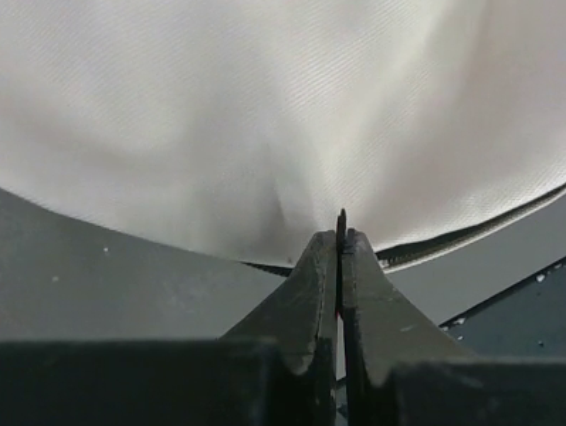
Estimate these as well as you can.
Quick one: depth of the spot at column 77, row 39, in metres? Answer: Approx. 0.172 m
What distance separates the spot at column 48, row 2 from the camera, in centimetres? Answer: Approx. 17.0 cm
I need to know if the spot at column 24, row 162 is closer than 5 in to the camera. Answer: No
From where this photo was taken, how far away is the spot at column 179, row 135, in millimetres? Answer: Approx. 182 mm
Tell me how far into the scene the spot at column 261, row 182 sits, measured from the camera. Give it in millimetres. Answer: Approx. 184 mm
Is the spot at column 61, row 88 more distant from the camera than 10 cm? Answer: Yes
